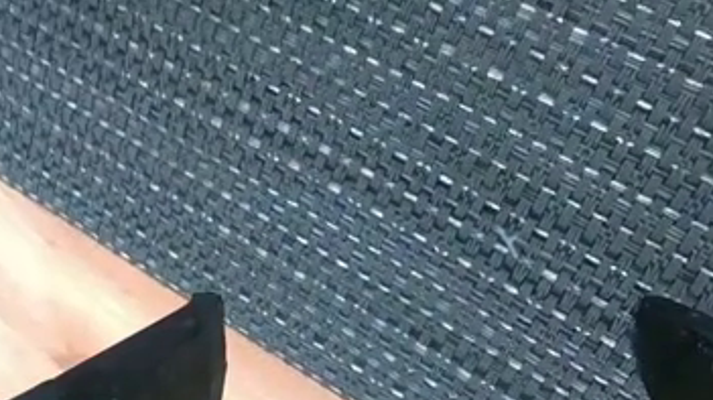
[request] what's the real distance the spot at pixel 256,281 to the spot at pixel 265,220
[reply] 0.6 inches
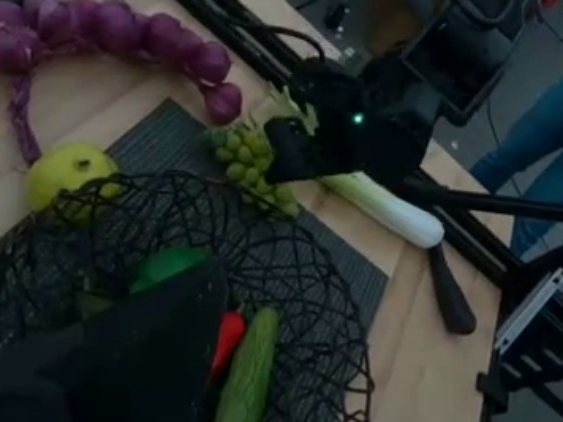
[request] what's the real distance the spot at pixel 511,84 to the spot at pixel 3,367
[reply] 145.5 inches
